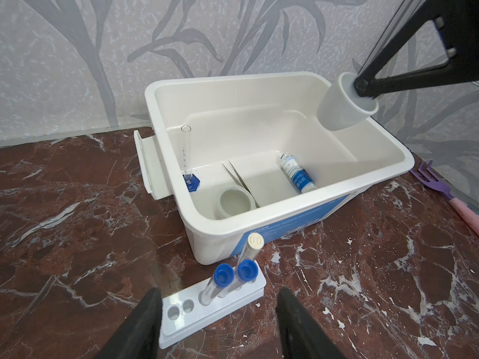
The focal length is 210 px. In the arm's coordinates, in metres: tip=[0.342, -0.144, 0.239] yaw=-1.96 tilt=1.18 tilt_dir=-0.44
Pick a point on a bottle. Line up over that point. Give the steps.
Bottle: at (293, 169)
Where the gripper would land: (194, 346)
Offset right in the image ≈ 0.188 m
Offset up in the image ≈ 0.281 m
Image right, in the arm's axes = (cos(yaw), sin(yaw)) = (cos(-1.96), sin(-1.96)) = (-0.379, -0.925)
Image up, in the arm's axes = (-sin(yaw), cos(yaw)) = (0.925, -0.379)
Move = offset right × image right + offset up × image up = 0.188 × (-0.379, -0.925) + 0.281 × (0.925, -0.379) = (0.189, -0.280) m
Goal = tip + move = (0.342, -0.144) + (0.189, -0.280) = (0.531, -0.424) m
Length of the move = √(0.189² + (-0.280)²) = 0.338 m
Lined up before the move (within 0.02 m)? 0.338 ≥ 0.02, so no
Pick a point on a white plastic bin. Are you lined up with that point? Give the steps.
White plastic bin: at (250, 116)
Where the gripper would land: (194, 346)
Offset right in the image ≈ 0.078 m
Offset up in the image ≈ 0.328 m
Image right, in the arm's axes = (cos(yaw), sin(yaw)) = (cos(-1.96), sin(-1.96)) = (-0.379, -0.925)
Image up, in the arm's axes = (-sin(yaw), cos(yaw)) = (0.925, -0.379)
Move = offset right × image right + offset up × image up = 0.078 × (-0.379, -0.925) + 0.328 × (0.925, -0.379) = (0.274, -0.196) m
Goal = tip + move = (0.342, -0.144) + (0.274, -0.196) = (0.616, -0.340) m
Length of the move = √(0.274² + (-0.196)²) = 0.337 m
Lined up (within 0.02 m)? 0.337 ≥ 0.02, so no
